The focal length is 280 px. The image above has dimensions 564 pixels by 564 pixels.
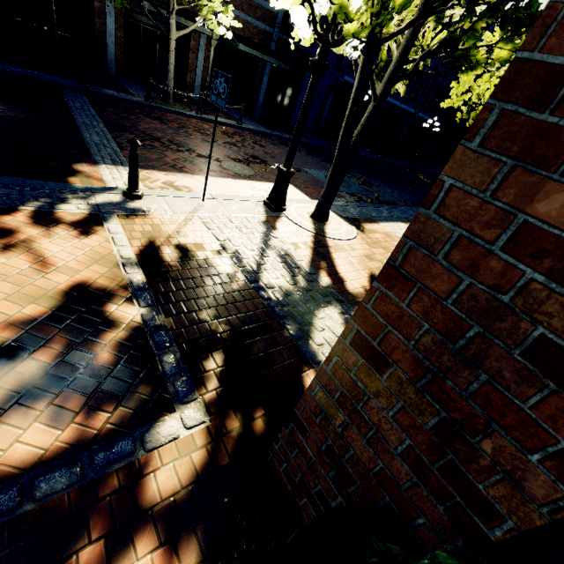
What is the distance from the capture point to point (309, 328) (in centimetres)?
334

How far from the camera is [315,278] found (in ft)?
14.1

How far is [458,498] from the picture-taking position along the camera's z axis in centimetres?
99

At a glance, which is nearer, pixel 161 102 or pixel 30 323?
pixel 30 323

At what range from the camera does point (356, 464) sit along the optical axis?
134 centimetres

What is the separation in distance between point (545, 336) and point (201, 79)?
18740 mm

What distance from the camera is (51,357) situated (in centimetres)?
216

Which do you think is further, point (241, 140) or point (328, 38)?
point (241, 140)

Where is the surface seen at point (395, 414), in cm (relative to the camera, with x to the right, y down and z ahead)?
(46, 54, 114)

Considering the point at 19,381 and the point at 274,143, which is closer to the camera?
the point at 19,381

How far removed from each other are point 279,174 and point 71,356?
465 centimetres

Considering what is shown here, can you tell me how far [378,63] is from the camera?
5.21 meters

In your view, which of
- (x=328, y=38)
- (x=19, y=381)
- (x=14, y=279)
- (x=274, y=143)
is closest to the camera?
(x=19, y=381)

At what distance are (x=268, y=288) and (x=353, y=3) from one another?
416cm

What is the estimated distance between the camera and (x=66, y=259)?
302 cm

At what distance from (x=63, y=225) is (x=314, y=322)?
3.31m

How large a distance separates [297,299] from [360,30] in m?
3.64

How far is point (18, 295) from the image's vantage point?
250cm

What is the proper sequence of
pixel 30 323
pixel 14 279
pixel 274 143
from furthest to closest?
pixel 274 143 > pixel 14 279 > pixel 30 323

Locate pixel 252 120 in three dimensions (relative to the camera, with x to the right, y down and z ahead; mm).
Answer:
(-1652, -9050, 15781)

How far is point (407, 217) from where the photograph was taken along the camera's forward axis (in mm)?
9125

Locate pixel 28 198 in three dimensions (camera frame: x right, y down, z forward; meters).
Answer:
(-3.28, -1.08, 3.65)

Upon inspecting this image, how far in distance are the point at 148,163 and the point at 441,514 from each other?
7.20 m
